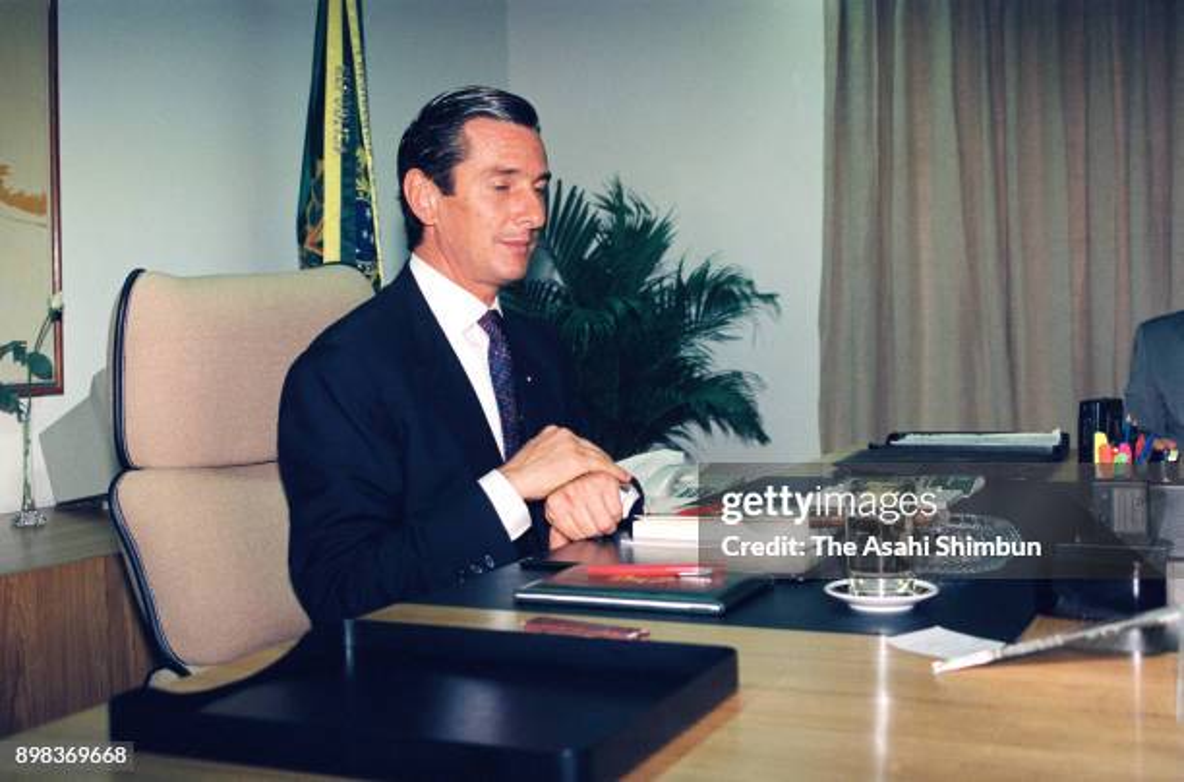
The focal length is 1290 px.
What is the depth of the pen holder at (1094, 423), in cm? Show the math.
Opposite edges: (1092, 397), (1092, 463)
Physical span ≈ 12.9 cm
Span in the image = 463 − 397 = 66 px
Distance from the camera = focal length × physical span / span in the image = 1290 × 12.9 / 66 = 252.1 cm
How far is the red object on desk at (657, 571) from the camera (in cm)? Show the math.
Opposite edges: (586, 570), (712, 570)
Physical span ≈ 13.6 cm
Span in the image = 712 − 586 = 126 px
Distance from the camera = focal length × physical span / span in the image = 1290 × 13.6 / 126 = 139.2 cm
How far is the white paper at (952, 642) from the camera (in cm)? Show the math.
Opposite edges: (888, 639), (1003, 642)
Physical span ≈ 10.4 cm
Span in the image = √((1003 − 888)² + (642 − 639)²) = 115 px
Distance from the camera = focal length × physical span / span in the image = 1290 × 10.4 / 115 = 116.7 cm
